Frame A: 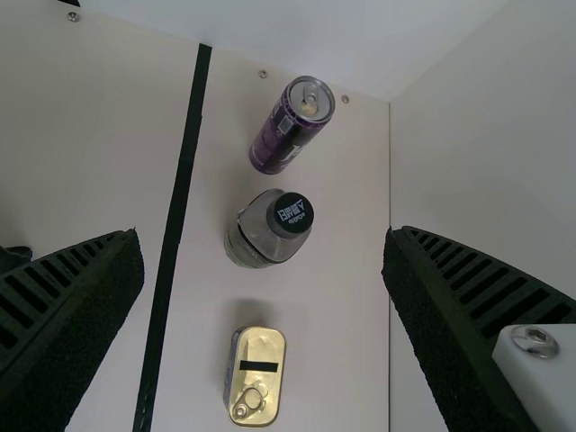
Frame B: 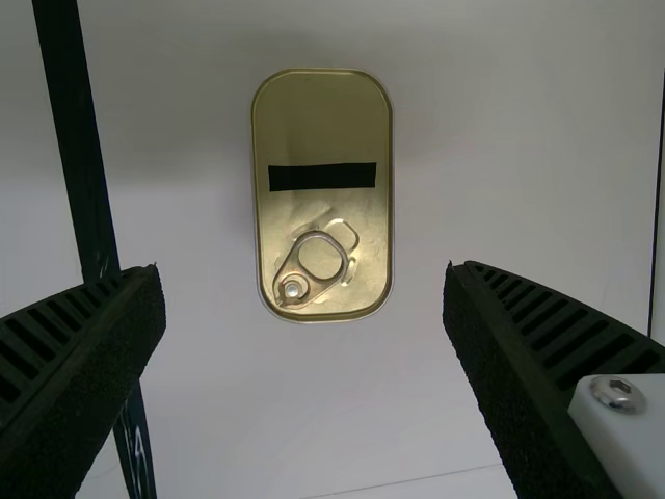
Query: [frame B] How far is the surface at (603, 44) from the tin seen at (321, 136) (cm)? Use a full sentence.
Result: Measured in 3D, the distance from the surface at (603, 44) to the tin seen at (321, 136) is 17.5 cm.
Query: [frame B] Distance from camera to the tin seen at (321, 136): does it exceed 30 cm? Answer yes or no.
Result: No.
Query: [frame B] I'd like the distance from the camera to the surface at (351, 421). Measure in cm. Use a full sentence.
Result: The surface at (351, 421) appears at a camera distance of 23.3 cm.
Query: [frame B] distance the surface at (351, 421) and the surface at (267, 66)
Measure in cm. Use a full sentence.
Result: The segment joining the surface at (351, 421) and the surface at (267, 66) has a length of 19.5 cm.
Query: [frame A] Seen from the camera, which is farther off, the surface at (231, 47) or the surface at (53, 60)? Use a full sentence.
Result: Of the surface at (231, 47) and the surface at (53, 60), the more distant from the viewpoint is the surface at (231, 47).
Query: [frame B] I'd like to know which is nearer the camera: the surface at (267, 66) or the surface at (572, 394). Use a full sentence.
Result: In the depth comparison of the surface at (267, 66) and the surface at (572, 394), the closer one is the surface at (572, 394).
